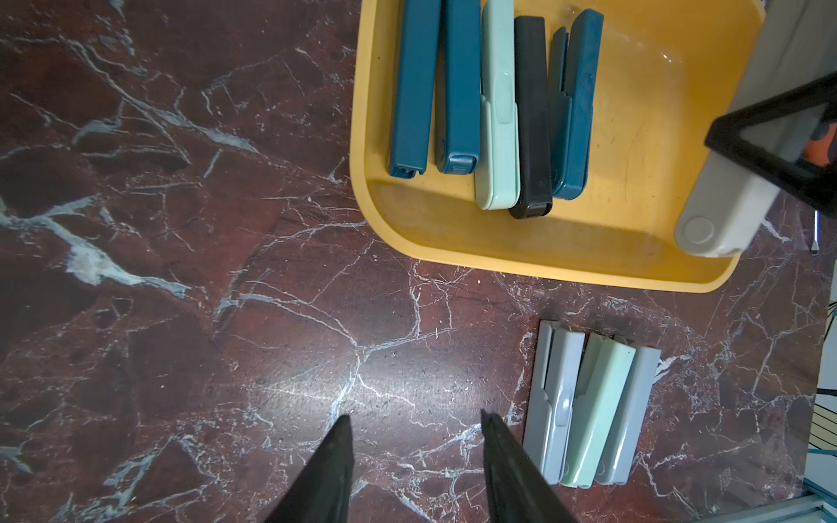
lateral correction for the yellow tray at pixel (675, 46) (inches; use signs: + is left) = -10.4
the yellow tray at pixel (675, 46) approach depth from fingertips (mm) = 295
